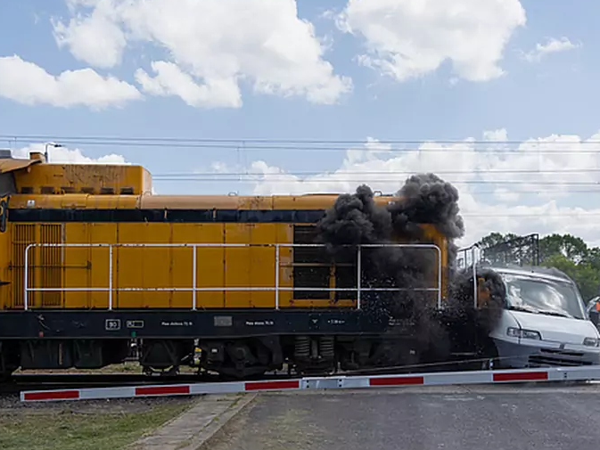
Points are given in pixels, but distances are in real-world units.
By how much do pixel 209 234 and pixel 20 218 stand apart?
3.21m

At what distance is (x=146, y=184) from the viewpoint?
1545 cm

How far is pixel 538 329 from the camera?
1397 centimetres

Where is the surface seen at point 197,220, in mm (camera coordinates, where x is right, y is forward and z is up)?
(-1783, 14423, 74)

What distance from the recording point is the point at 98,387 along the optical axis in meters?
13.8

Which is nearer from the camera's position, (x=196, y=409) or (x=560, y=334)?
(x=196, y=409)

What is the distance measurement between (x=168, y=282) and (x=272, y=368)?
233 cm

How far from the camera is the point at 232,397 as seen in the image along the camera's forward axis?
472 inches

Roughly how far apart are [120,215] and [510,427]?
7.87 m

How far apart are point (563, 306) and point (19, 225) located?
990cm

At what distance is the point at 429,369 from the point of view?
45.9 ft

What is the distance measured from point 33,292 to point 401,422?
24.5 ft

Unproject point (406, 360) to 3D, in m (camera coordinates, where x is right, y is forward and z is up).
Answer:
(1.83, 13.95, -2.31)

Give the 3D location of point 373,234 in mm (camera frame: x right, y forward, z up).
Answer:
(1249, 13853, -167)

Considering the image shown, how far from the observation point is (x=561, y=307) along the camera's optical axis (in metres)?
15.2

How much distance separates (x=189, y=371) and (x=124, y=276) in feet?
10.6

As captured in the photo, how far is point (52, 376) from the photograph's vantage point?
50.5 feet

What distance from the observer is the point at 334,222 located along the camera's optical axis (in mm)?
13830

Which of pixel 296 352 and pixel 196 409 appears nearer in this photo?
pixel 196 409

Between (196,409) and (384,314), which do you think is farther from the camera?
(384,314)

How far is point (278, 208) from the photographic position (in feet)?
47.6
